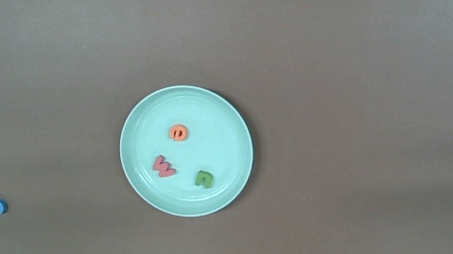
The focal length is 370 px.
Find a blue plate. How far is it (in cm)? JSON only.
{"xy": [214, 149], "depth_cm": 55.8}
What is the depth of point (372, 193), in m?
0.56
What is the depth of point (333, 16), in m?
0.51
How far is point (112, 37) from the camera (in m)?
0.54
